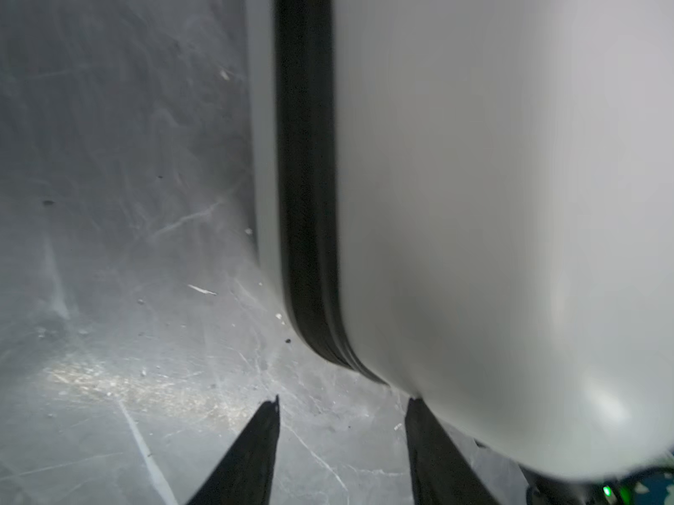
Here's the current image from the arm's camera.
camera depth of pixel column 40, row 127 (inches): 6
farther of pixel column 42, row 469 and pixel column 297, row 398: pixel column 297, row 398
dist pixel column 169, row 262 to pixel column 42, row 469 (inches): 5
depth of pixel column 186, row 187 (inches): 8
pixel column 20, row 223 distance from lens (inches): 6
